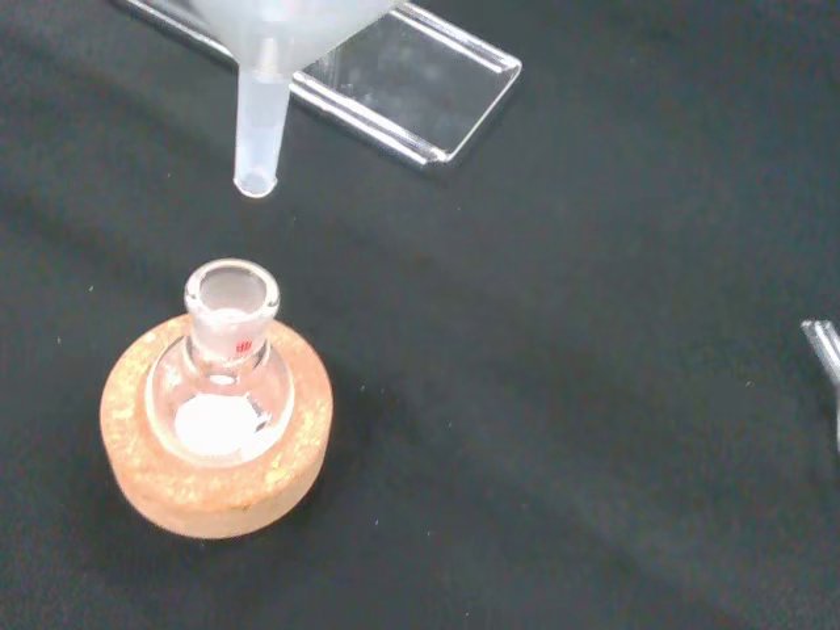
In the real world, how wide is the small round-bottom flask at (219, 390) in mm? Format: JSON Answer: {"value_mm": 44}
What distance is the small round-bottom flask at (219, 390) from the camera at in mm? Format: JSON Answer: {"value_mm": 264}
